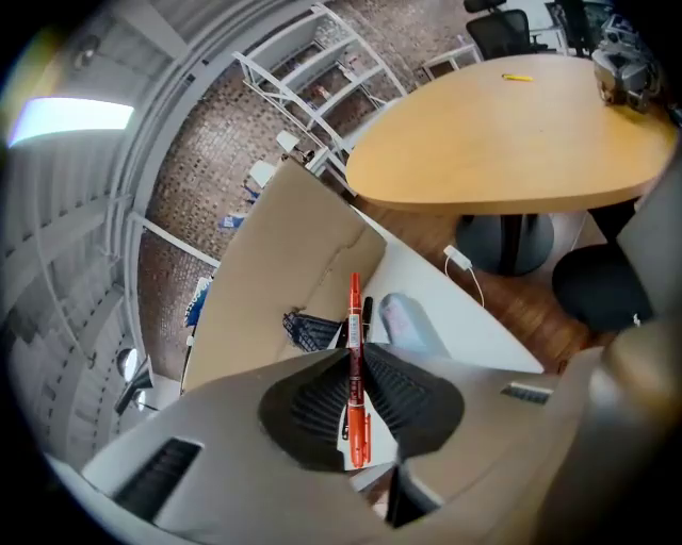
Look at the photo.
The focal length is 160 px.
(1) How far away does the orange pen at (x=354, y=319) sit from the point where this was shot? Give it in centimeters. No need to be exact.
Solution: 11 centimeters, roughly.
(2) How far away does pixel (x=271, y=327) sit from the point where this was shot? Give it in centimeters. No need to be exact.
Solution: 12 centimeters or so.
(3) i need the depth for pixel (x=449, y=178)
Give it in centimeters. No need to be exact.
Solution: About 20 centimeters from the camera.
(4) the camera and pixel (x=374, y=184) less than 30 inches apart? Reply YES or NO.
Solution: YES.
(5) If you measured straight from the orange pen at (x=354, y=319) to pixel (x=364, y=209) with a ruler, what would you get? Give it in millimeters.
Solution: The distance is about 1871 millimeters.
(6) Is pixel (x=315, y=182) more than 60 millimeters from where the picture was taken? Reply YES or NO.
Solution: YES.
